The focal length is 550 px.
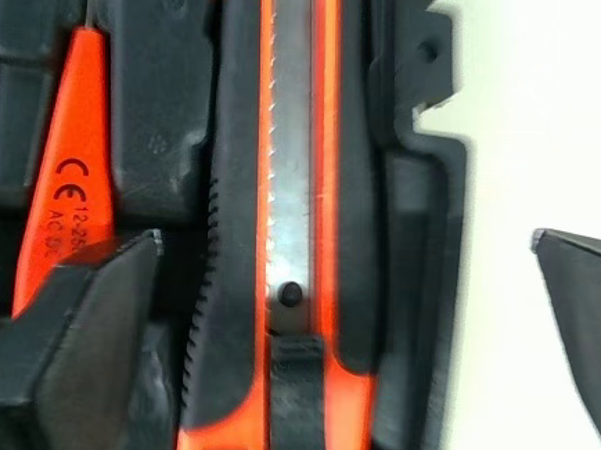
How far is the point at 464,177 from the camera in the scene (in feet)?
0.371

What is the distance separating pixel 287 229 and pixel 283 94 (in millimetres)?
28

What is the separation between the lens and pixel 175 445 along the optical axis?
10.3cm

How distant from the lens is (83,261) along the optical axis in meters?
0.081

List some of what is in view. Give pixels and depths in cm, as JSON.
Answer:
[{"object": "black-and-orange utility knife", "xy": [290, 233], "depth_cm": 11.2}]

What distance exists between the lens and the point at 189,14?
108mm

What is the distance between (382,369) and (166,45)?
0.257 feet

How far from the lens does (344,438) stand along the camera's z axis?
0.107m

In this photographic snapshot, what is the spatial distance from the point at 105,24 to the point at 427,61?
6.6cm

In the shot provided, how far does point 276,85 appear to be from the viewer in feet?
0.366

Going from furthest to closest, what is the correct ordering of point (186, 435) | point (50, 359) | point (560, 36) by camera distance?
1. point (560, 36)
2. point (186, 435)
3. point (50, 359)

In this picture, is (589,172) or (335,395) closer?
(335,395)

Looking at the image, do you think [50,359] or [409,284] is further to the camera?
[409,284]

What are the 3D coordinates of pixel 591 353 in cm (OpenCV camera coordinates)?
(4.5, 2.0, 8.3)

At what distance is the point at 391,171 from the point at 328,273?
2.5 cm

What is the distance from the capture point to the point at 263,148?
0.354ft

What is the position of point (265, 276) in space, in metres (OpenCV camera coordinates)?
(-0.007, 0.010, 0.107)

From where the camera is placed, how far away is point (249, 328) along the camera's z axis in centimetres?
10.5
